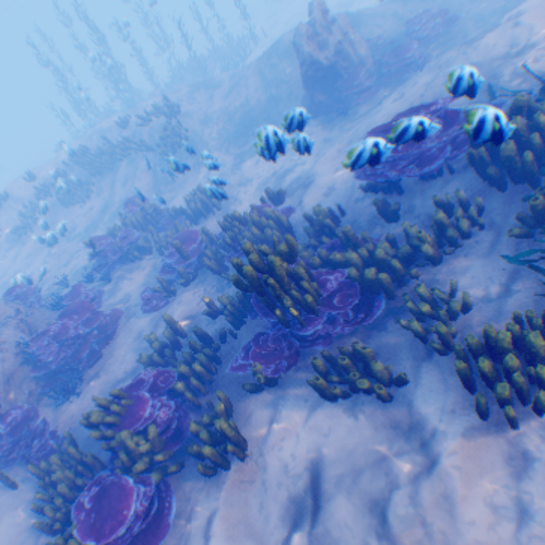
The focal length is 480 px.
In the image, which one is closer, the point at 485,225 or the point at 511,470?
the point at 511,470

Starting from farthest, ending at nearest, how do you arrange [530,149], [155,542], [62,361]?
1. [62,361]
2. [530,149]
3. [155,542]

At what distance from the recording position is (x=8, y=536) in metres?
7.67

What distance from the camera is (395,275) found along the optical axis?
7.28 m

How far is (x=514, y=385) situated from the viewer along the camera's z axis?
5.31m

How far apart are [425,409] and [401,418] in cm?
31

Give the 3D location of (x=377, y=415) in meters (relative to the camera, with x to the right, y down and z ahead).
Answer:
(1.36, 1.90, 6.33)

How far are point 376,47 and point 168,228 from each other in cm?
908

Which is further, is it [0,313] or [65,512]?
[0,313]

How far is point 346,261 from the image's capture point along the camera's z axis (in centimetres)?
761

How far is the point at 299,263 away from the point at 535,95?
4.92 m

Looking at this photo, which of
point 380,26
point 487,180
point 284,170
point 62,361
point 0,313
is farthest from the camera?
point 380,26

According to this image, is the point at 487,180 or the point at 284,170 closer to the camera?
the point at 487,180

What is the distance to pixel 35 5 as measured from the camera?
73576mm

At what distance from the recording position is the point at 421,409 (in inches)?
241

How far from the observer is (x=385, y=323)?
7.23 meters

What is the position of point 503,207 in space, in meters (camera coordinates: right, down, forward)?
(3.25, -0.88, 7.27)

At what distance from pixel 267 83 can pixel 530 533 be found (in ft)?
54.5

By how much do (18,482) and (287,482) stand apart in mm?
5811

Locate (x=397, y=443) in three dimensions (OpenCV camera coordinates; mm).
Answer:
(1519, 2142, 5953)

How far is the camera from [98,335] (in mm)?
11044

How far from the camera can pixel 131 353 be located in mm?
10415

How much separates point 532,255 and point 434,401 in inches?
91.3
